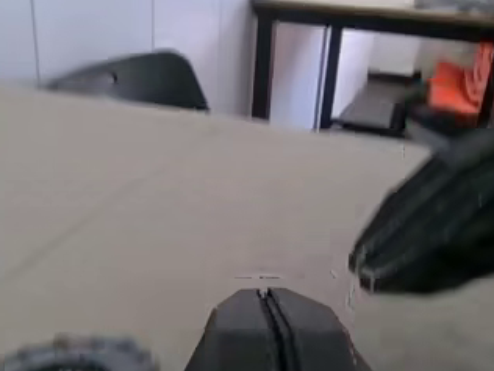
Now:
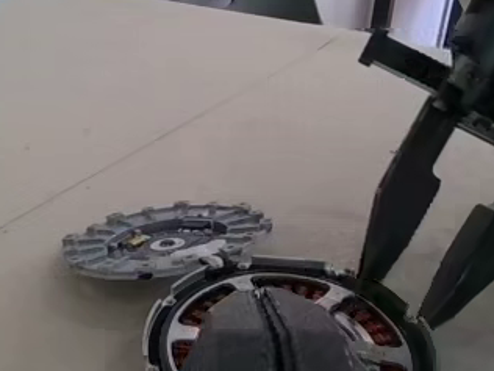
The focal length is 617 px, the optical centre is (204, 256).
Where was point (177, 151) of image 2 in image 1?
[56, 274]
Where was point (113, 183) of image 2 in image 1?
out of view
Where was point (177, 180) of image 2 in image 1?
[56, 313]
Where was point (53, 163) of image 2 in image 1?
out of view
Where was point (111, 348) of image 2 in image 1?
out of view
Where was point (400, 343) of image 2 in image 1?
out of view
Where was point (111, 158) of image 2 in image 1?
out of view
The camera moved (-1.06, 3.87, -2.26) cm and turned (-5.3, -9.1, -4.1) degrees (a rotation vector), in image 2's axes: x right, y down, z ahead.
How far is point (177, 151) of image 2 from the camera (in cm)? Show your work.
In image 1: (56, 274)
Lens distortion: small
Corrected for the turn = (56, 274) rotated by (5.3, 9.1, 4.1) degrees = (158, 210)
Shift in y = 210 - 151 = 59 px
Pixels from centre = 210 - 256 = -46 px
Depth = (focal length * move down - pixels from centre * move ahead) / shift = (617 * 3.87 - (-46) * (-2.26)) / 59 = (2387.79 - 103.96) / 59 = 2283.83 / 59 = 38.7 cm
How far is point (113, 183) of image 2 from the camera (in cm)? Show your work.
In image 1: out of view, so can't triangulate
Depth by eye ≈ 34.4 cm
